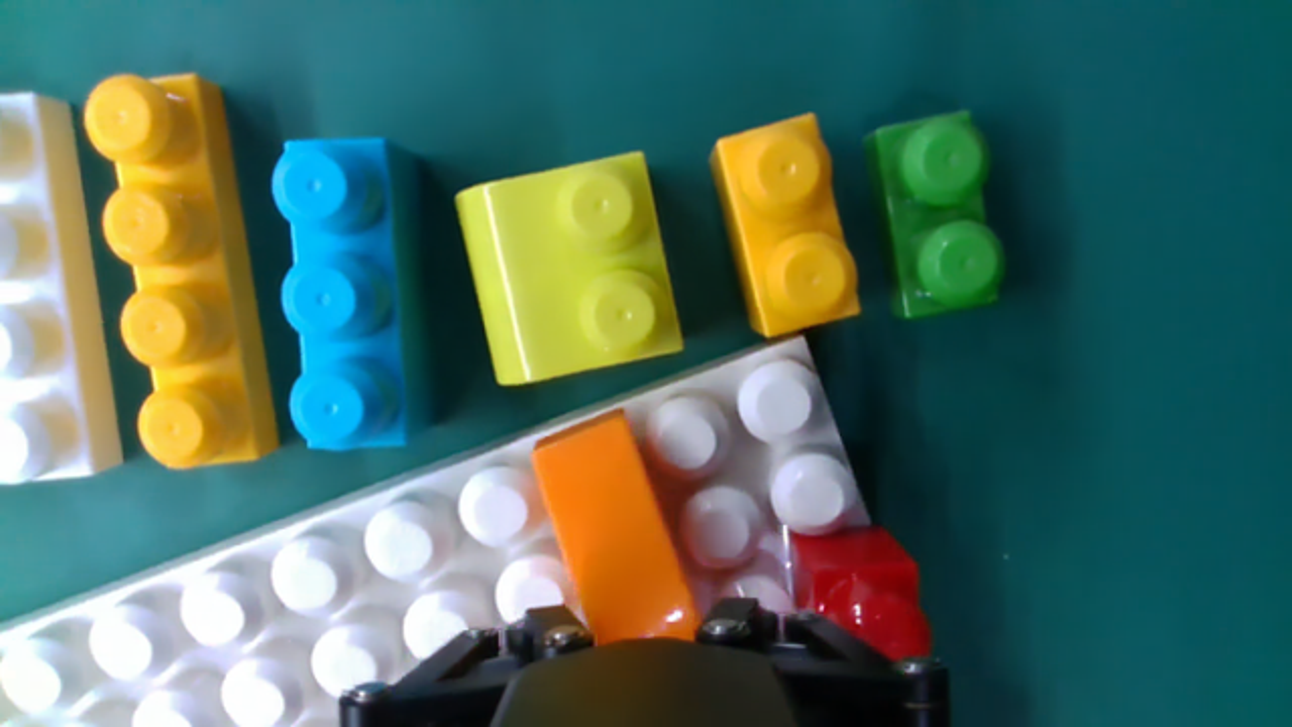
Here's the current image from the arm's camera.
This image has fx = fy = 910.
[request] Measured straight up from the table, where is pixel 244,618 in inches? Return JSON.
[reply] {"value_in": 1.4}
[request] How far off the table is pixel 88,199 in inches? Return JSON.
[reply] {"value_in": 0.0}
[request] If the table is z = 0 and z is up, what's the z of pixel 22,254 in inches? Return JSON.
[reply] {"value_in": 1.0}
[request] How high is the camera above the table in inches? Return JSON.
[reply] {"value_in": 12.8}
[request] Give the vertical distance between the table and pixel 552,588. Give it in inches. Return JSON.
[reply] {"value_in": 1.6}
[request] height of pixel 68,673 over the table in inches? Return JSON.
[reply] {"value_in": 1.3}
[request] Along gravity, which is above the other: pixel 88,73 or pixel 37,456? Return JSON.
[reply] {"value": "pixel 37,456"}
